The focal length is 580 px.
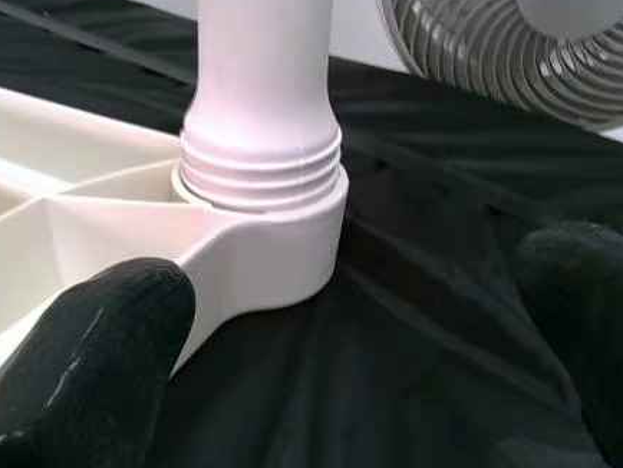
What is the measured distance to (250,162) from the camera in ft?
0.62

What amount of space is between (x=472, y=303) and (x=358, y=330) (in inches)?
1.90

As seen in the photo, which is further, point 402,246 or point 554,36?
point 554,36

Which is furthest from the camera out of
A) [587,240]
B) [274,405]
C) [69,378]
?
[274,405]

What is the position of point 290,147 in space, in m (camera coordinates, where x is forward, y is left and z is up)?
(0.192, 0.007, 0.029)

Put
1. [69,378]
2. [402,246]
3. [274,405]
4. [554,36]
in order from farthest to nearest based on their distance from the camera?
[554,36], [402,246], [274,405], [69,378]

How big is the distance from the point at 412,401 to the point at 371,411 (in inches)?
0.54

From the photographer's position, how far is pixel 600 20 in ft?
1.29

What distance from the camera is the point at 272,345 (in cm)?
19.7

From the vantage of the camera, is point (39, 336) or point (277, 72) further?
point (277, 72)

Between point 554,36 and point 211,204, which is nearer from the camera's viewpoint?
point 211,204

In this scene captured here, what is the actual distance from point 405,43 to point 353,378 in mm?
348

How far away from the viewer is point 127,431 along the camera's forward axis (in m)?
0.07

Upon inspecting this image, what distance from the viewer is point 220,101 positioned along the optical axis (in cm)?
19.0

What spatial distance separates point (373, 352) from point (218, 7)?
122mm

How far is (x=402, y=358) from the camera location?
0.19m

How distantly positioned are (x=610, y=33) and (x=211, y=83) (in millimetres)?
330

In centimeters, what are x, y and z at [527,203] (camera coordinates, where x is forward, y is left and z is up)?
(30.8, -11.5, 1.7)

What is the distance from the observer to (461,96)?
0.48 m

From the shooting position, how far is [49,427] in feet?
0.19

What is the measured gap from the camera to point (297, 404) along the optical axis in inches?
6.85

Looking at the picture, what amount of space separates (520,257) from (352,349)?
0.10 m

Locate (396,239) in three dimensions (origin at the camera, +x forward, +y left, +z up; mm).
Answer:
(264, -39, -2)
